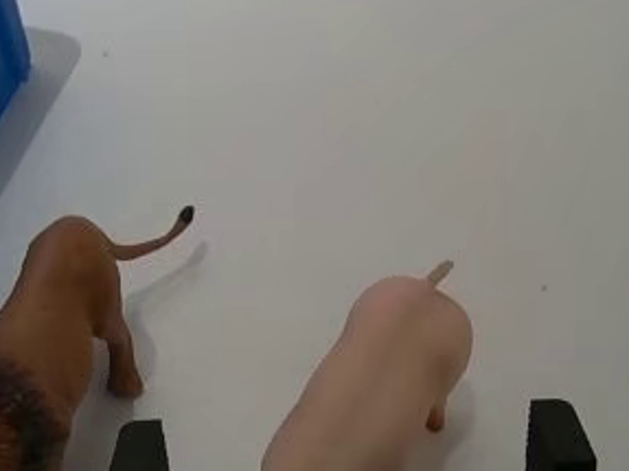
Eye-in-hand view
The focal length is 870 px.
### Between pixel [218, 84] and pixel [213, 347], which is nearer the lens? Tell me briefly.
Pixel [213, 347] is closest.

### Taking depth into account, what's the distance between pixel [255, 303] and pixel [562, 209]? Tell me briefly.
approx 107 millimetres

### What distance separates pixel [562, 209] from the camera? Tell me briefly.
285 millimetres, roughly.

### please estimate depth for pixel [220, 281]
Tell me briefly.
Roughly 265 millimetres from the viewpoint.

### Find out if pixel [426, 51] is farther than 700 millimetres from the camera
Nope.

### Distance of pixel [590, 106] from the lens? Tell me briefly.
318 millimetres from the camera.

